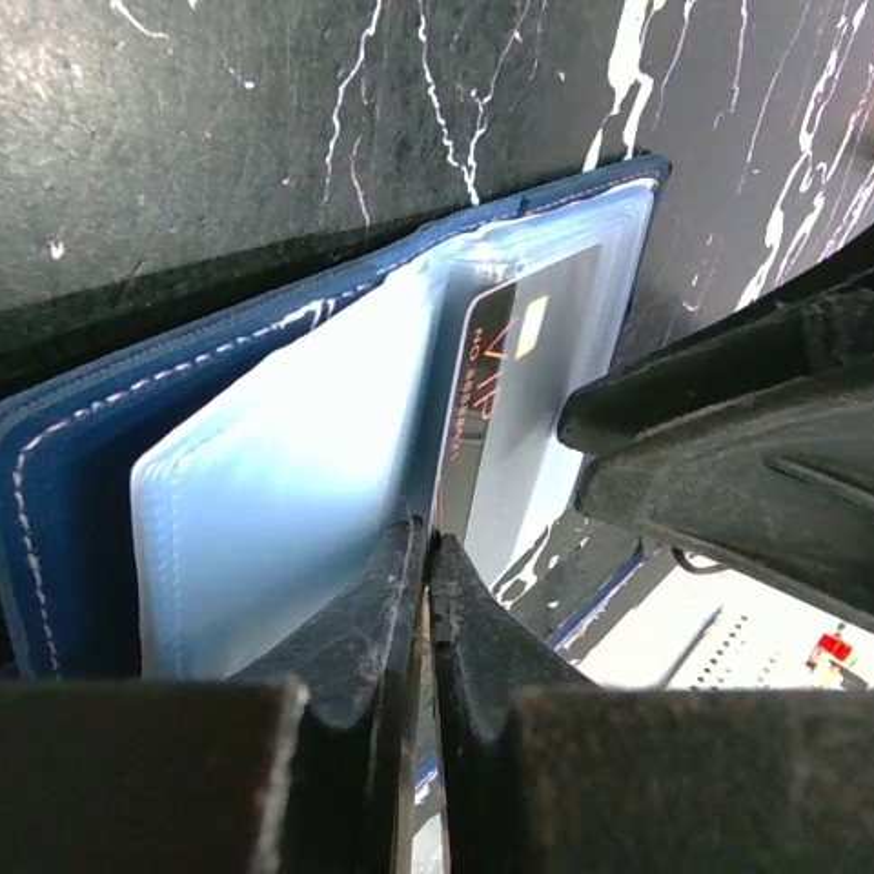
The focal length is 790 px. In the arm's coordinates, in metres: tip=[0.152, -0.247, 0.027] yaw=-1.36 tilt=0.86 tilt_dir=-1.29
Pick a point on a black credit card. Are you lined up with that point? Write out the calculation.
Black credit card: at (507, 426)
Going straight down, the gripper lands at: (367, 498)
Gap right in the picture ≈ 0.026 m
Gap up in the picture ≈ 0.010 m
Picture right, in the arm's axes = (cos(yaw), sin(yaw)) = (cos(-1.36), sin(-1.36)) = (0.209, -0.978)
Picture up, in the arm's axes = (-sin(yaw), cos(yaw)) = (0.978, 0.209)
Move = gap right × picture right + gap up × picture up = 0.026 × (0.209, -0.978) + 0.010 × (0.978, 0.209) = (0.015, -0.023) m
Goal = tip + move = (0.152, -0.247) + (0.015, -0.023) = (0.167, -0.270) m
Distance to move = √(0.015² + (-0.023)²) = 0.027 m
Lined up (within 0.02 m)? 0.027 ≥ 0.02, so no
